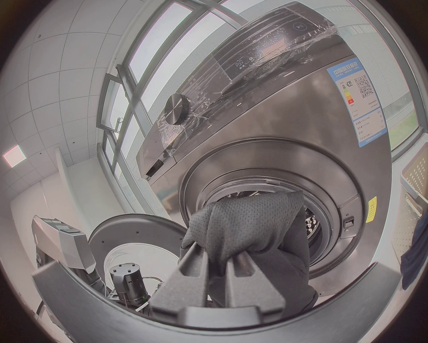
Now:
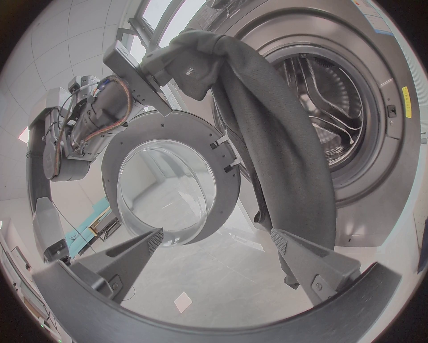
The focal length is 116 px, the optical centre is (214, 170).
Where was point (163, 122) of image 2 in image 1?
[138, 230]
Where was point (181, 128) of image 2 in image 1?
[154, 235]
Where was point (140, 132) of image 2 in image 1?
[119, 236]
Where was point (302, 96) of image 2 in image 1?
hidden
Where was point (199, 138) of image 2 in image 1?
[171, 243]
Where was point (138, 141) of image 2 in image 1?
[118, 243]
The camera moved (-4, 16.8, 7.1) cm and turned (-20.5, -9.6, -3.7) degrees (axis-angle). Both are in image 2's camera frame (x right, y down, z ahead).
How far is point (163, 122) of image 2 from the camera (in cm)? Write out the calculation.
In image 1: (138, 230)
Lens distortion: too large to triangulate
Estimated depth ≈ 26.7 cm
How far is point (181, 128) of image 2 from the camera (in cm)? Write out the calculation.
In image 1: (154, 235)
Lens distortion: too large to triangulate
Estimated depth ≈ 27.8 cm
